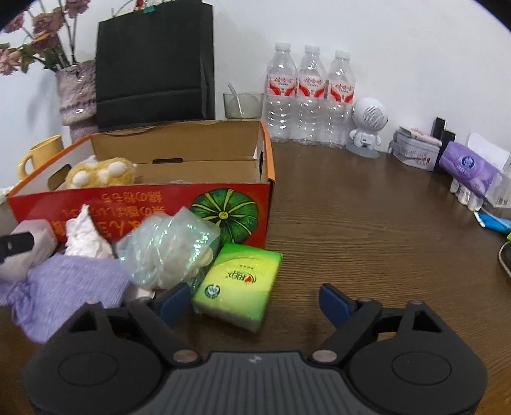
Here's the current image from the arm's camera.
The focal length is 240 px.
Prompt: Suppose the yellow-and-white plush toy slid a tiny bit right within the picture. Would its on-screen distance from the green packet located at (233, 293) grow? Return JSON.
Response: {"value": "no"}

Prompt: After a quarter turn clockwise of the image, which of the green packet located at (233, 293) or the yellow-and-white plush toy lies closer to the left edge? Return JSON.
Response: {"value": "the green packet"}

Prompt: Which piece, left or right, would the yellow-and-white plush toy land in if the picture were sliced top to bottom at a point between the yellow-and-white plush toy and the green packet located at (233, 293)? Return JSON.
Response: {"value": "left"}

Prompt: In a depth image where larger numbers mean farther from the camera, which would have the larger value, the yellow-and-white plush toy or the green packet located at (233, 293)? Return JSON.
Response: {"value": "the yellow-and-white plush toy"}

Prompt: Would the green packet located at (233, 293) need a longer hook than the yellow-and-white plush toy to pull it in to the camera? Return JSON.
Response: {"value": "no"}

